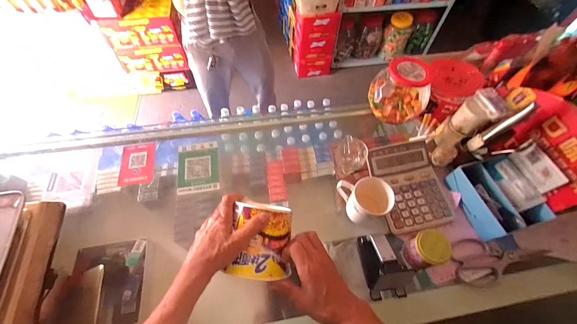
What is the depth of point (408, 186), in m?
0.571
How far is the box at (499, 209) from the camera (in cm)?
56.1
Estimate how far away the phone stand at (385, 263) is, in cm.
50.8
